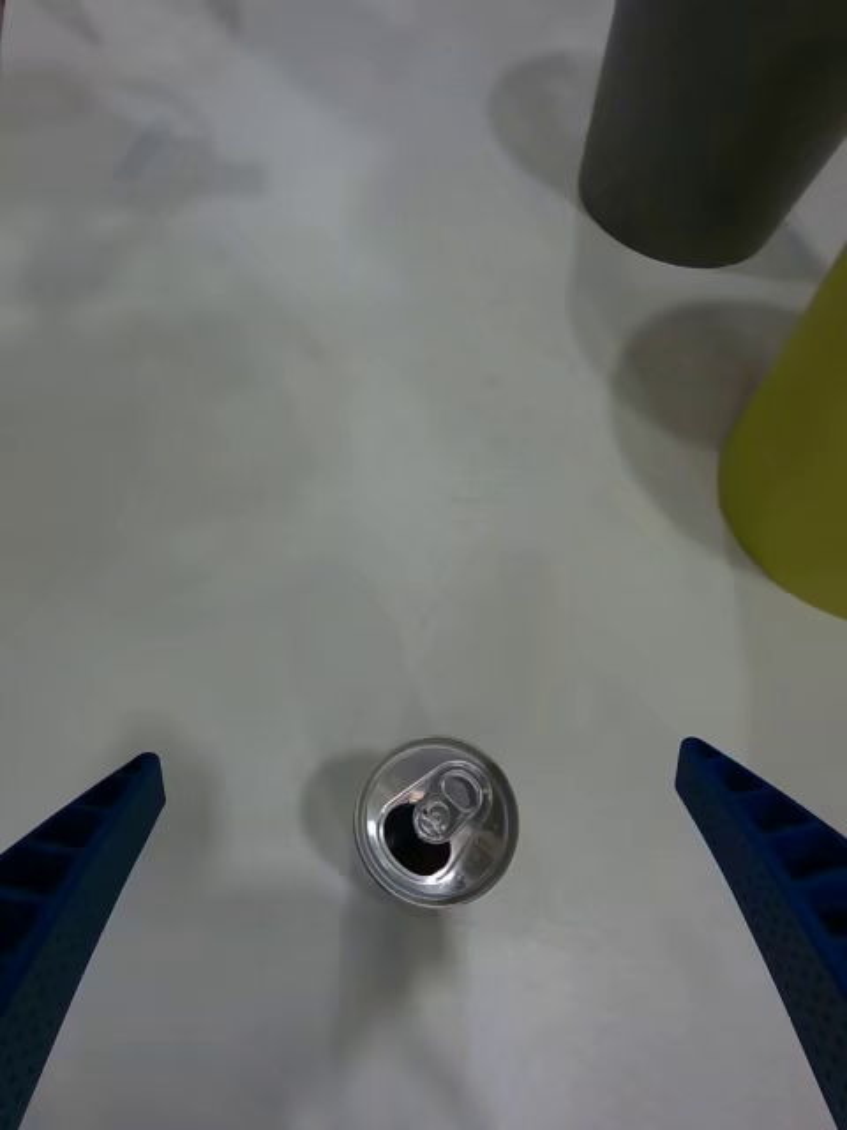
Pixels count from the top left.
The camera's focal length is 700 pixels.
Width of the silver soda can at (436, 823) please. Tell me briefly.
Something like 5.0 cm.

